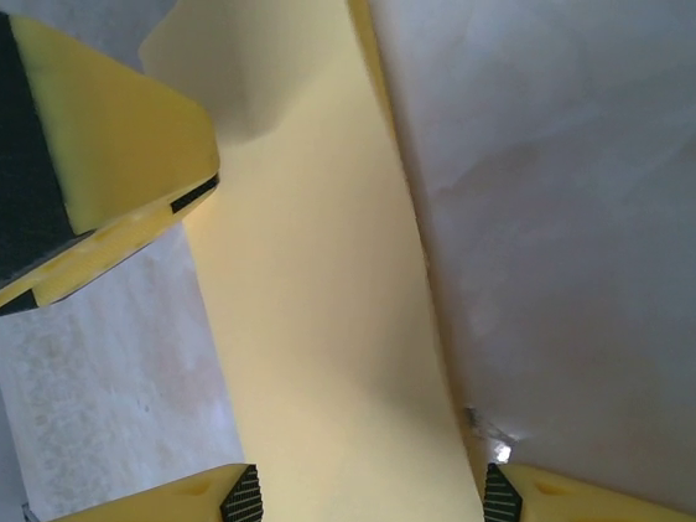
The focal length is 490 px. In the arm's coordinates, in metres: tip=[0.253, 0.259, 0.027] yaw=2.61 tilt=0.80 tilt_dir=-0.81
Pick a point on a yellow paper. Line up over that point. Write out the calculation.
Yellow paper: pixel (305, 242)
Spot straight below the gripper: (430, 451)
Offset right in the image ≈ -0.040 m
Offset up in the image ≈ 0.042 m
Image right, in the arm's axes = (cos(yaw), sin(yaw)) = (cos(2.61), sin(2.61)) = (-0.862, 0.507)
Image up, in the arm's axes = (-sin(yaw), cos(yaw)) = (-0.507, -0.862)
Move = offset right × image right + offset up × image up = -0.040 × (-0.862, 0.507) + 0.042 × (-0.507, -0.862) = (0.013, -0.056) m
Goal = tip + move = (0.253, 0.259) + (0.013, -0.056) = (0.266, 0.203) m
Length of the move = √(0.013² + (-0.056)²) = 0.057 m
Already lined up (within 0.02 m)? 0.057 ≥ 0.02, so no
